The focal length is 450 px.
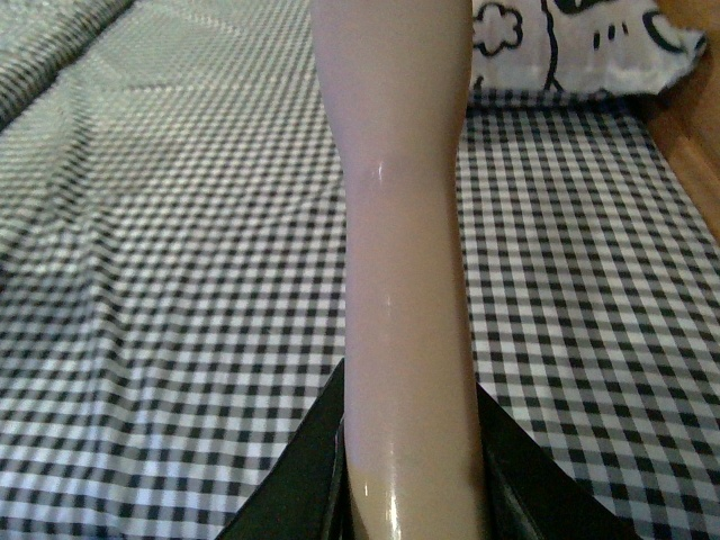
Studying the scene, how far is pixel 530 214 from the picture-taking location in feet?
1.574

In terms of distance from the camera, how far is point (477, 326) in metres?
0.395

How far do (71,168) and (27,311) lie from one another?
261mm

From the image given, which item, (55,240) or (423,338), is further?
(55,240)

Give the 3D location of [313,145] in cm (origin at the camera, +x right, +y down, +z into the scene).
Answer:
(-6.5, -18.1, 62.2)

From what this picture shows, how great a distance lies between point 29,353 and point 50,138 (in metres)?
0.448

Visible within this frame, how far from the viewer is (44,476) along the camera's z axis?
34.7cm

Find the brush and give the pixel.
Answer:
(396, 215)

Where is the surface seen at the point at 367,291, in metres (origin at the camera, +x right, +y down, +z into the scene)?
(0.001, 0.003, 0.084)

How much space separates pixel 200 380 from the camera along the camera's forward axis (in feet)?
1.276

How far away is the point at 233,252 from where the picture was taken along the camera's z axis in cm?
49.4

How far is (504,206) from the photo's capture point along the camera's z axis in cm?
49.2

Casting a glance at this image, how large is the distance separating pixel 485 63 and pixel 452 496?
57.8 cm

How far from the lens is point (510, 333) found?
15.22 inches

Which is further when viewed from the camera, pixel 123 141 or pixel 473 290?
pixel 123 141

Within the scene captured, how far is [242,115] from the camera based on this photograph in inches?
27.74

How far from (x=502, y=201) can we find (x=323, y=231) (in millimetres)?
201

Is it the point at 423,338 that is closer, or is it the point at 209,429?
the point at 423,338
